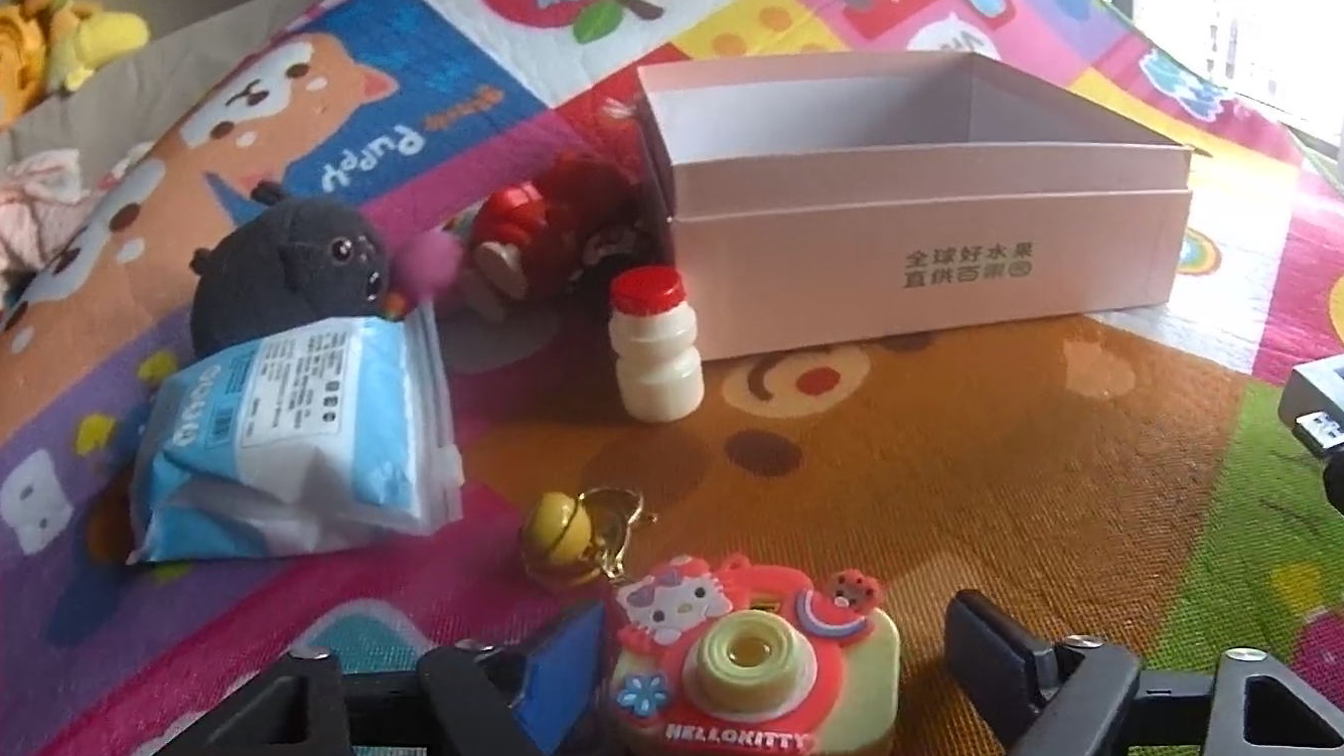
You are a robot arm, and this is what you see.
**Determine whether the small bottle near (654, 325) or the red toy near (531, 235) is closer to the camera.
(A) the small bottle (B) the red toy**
(A)

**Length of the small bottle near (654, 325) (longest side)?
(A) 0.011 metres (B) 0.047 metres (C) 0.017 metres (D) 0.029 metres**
(B)

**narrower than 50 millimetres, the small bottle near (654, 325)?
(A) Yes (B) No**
(A)

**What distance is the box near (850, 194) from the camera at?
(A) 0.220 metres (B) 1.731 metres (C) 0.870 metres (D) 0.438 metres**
(A)

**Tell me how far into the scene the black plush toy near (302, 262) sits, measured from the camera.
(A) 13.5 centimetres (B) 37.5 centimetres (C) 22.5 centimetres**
(C)

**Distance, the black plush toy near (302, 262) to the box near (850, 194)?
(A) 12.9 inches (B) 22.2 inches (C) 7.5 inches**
(C)

